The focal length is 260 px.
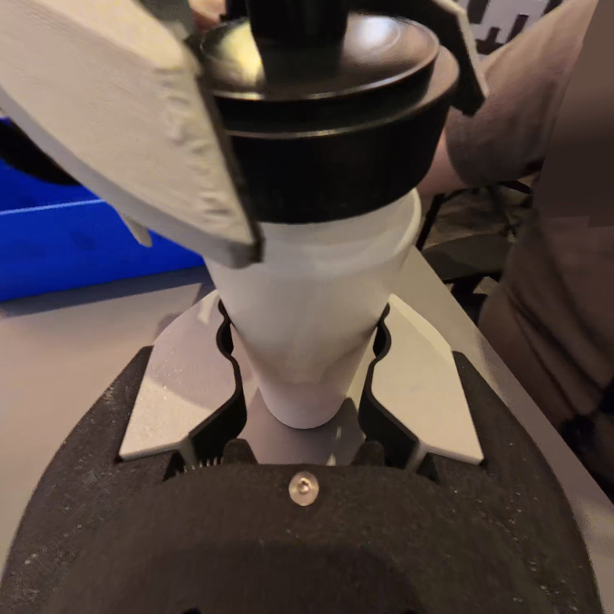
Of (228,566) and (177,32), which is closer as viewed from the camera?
(228,566)

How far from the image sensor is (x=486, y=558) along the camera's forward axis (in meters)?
0.041

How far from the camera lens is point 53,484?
5.2cm

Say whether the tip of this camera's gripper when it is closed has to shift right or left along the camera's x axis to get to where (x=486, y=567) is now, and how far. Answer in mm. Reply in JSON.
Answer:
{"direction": "right", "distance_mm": 29}

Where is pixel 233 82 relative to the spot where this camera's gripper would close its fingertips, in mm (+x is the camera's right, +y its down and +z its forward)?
(-11, -29, -103)

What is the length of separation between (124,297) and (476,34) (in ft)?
2.542

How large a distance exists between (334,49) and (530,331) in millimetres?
373

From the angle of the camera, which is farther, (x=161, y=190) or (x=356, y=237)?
(x=356, y=237)

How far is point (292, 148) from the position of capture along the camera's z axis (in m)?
0.040

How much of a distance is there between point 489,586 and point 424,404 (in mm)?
36

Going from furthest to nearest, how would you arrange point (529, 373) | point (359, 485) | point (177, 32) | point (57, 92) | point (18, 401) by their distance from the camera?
1. point (529, 373)
2. point (18, 401)
3. point (177, 32)
4. point (359, 485)
5. point (57, 92)

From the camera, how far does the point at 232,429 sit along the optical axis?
0.072 m

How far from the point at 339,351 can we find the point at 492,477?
2.14 inches

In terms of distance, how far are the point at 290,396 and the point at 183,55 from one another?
12.9 centimetres

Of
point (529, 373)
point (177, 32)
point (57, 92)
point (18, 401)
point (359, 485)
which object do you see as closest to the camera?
point (57, 92)

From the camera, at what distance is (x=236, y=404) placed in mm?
71

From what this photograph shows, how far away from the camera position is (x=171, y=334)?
93mm

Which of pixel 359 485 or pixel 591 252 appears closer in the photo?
pixel 359 485

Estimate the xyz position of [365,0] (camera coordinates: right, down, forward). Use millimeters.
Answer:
(15, -81, 68)

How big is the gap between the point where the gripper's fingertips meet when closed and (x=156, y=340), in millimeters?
77

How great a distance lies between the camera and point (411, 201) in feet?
0.225

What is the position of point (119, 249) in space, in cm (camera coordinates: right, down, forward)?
(-18.8, -5.7, 25.8)

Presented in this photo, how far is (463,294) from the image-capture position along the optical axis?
49.3 centimetres

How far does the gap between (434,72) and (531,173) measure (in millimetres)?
295

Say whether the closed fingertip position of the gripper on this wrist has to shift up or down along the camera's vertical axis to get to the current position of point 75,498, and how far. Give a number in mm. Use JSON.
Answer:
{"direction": "down", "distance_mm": 45}

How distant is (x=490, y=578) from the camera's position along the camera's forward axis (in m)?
0.040

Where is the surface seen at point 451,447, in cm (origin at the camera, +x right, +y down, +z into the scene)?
(3.4, 3.3, 6.1)
